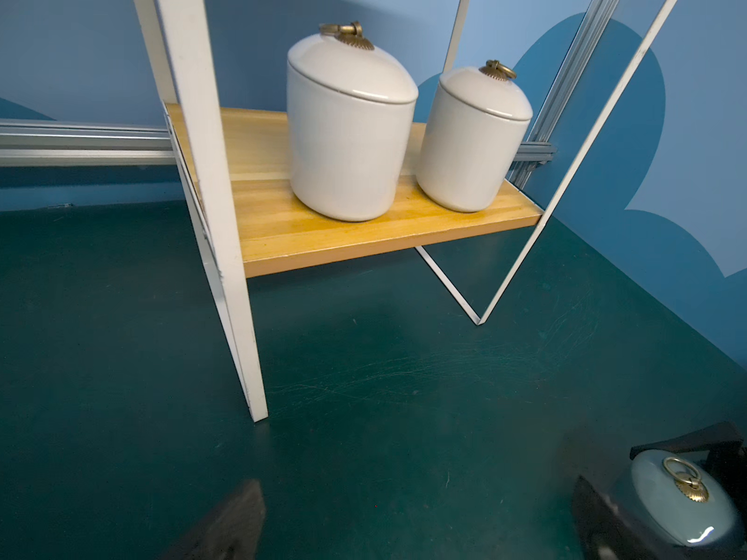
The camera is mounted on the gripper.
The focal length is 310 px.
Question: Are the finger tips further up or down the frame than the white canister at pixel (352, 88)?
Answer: Down.

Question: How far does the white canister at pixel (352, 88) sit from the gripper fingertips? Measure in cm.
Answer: Around 16.7 cm.

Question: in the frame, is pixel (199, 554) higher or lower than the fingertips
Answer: Lower.

